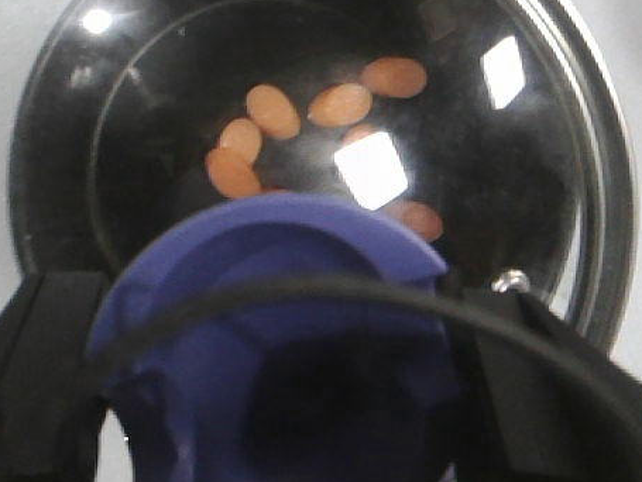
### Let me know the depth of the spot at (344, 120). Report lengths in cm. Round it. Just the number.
28

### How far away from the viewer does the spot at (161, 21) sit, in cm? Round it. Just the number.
26

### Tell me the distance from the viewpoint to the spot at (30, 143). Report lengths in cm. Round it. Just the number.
22

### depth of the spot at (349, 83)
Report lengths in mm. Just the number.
280

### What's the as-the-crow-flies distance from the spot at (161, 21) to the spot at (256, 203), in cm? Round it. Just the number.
19

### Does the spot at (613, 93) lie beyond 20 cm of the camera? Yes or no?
No.

